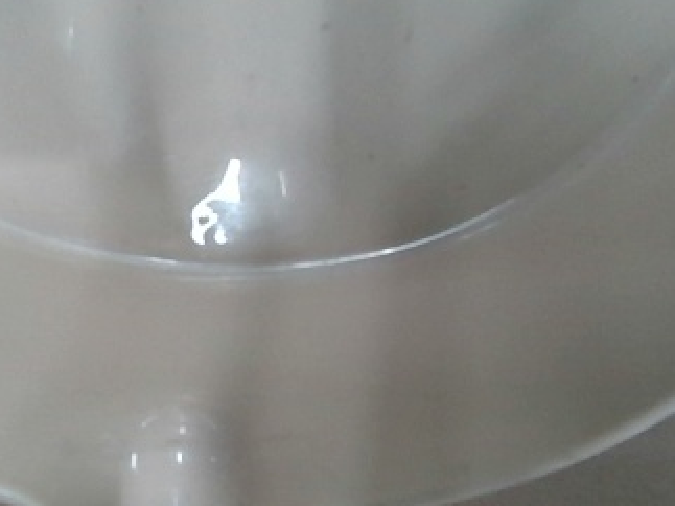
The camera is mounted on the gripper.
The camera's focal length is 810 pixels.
the beige dustpan near (x=214, y=84) range from camera (m): 0.163
camera range to pixel (x=437, y=40) (m): 0.162
measured depth of pixel (x=161, y=19) (m): 0.156
depth at pixel (x=76, y=5) (m): 0.153
pixel (x=178, y=323) camera depth (m): 0.167
pixel (x=368, y=59) z-depth (m): 0.163
